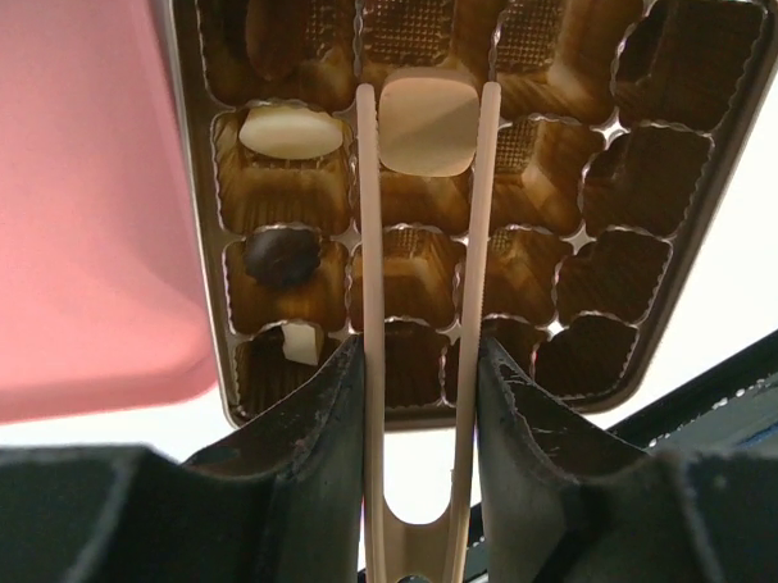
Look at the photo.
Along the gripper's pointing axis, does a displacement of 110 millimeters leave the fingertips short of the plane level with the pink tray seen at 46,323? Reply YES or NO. NO
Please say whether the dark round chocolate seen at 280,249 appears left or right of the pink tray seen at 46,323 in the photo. right
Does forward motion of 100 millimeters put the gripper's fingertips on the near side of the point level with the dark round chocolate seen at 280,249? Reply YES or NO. NO
